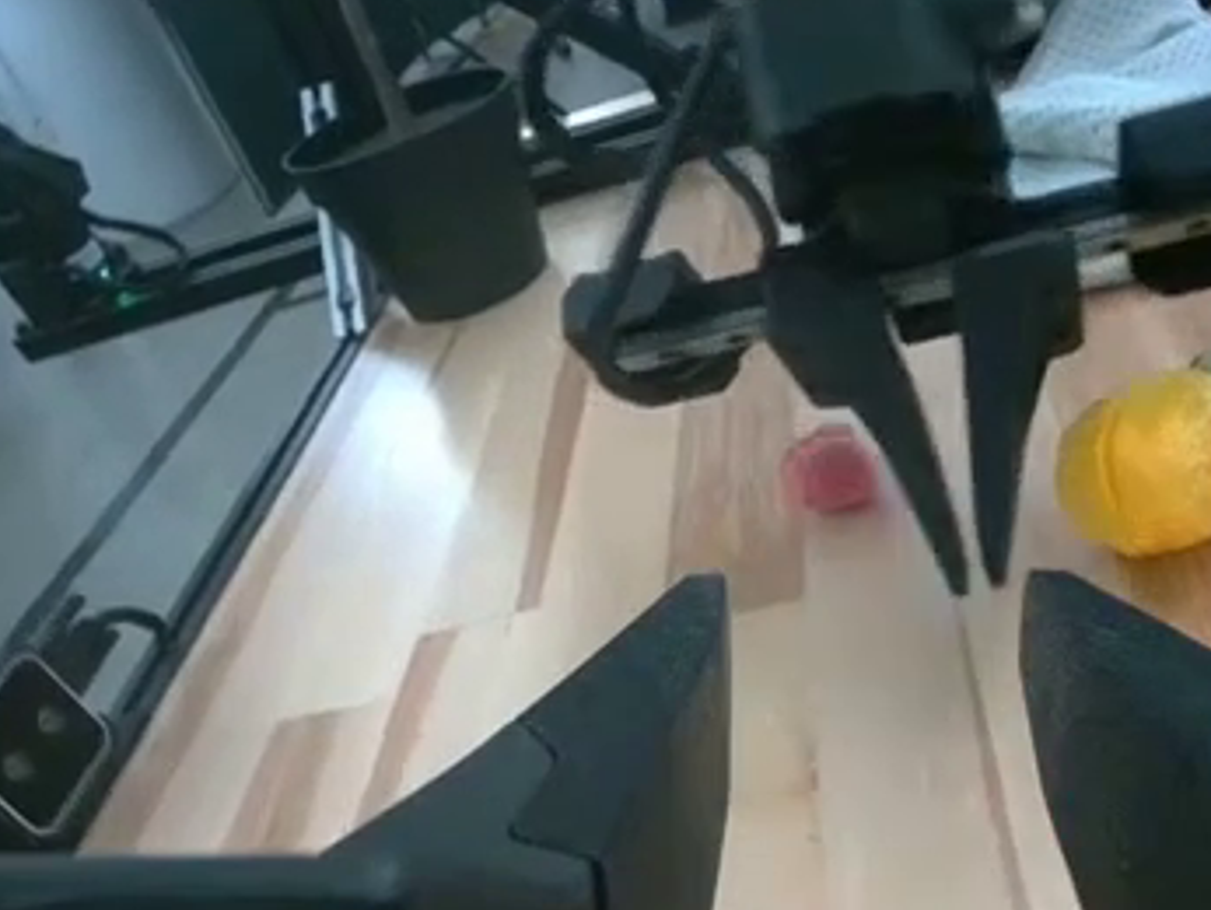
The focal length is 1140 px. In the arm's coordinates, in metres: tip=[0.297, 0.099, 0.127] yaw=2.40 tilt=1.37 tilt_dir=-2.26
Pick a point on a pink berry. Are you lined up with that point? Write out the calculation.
Pink berry: at (841, 470)
Going straight down, the gripper lands: below the picture
Error right in the picture: about -0.023 m
Error up in the picture: about 0.210 m
Picture right, in the arm's axes = (cos(yaw), sin(yaw)) = (cos(2.40), sin(2.40)) = (-0.737, 0.675)
Picture up, in the arm's axes = (-sin(yaw), cos(yaw)) = (-0.675, -0.737)
Move = error right * picture right + error up * picture up = -0.023 * (-0.737, 0.675) + 0.210 * (-0.675, -0.737) = (-0.125, -0.170) m
Target = tip + move = (0.297, 0.099) + (-0.125, -0.170) = (0.172, -0.071) m
Length of the move = sqrt((-0.125)^2 + (-0.170)^2) = 0.211 m
Lined up (within 0.02 m)? 0.211 >= 0.02, so no
